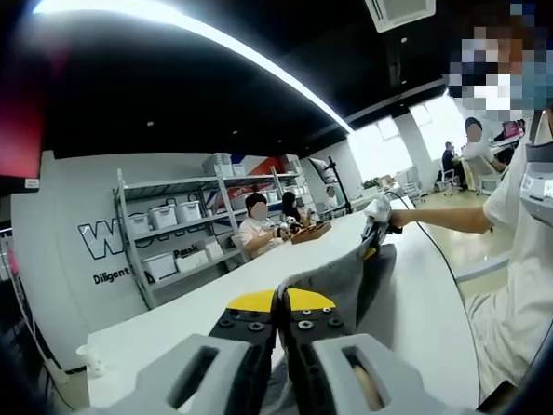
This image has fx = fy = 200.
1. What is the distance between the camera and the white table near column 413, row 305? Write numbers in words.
Thirty centimetres.
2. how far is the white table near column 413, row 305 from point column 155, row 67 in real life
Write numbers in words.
Two hundred seventy-four centimetres.
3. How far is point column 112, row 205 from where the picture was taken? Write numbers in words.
One hundred ninety-six centimetres.
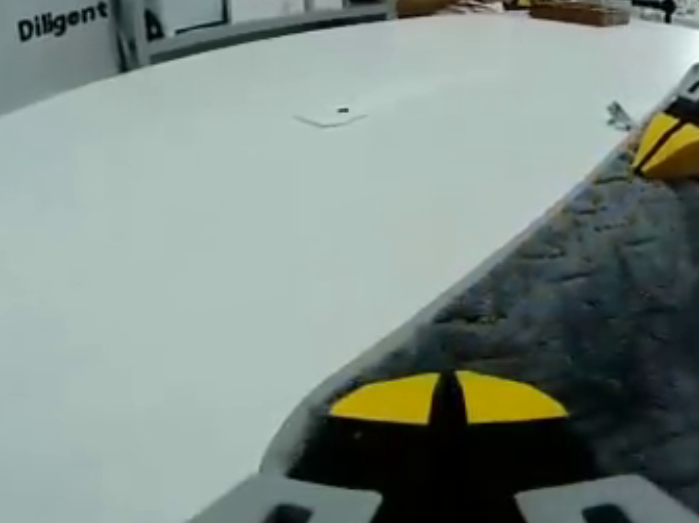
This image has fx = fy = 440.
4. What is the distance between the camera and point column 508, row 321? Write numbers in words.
Fourteen centimetres.
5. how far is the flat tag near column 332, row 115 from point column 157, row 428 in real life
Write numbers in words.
Thirty centimetres.
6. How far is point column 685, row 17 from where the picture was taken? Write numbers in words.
Two hundred five centimetres.
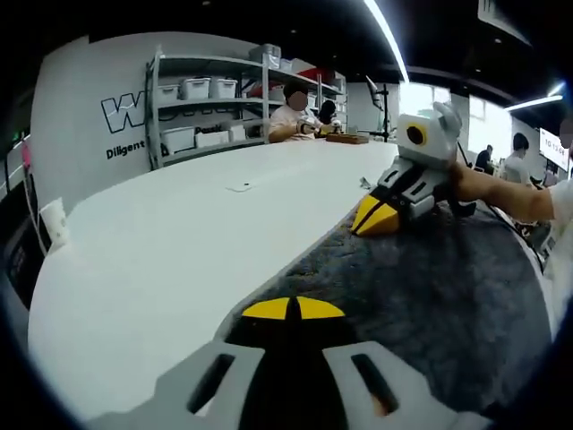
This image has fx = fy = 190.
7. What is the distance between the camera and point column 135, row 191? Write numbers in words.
Forty centimetres.
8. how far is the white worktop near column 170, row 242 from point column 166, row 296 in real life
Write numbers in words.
Nine centimetres.
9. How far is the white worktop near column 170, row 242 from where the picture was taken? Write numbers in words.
Nineteen centimetres.
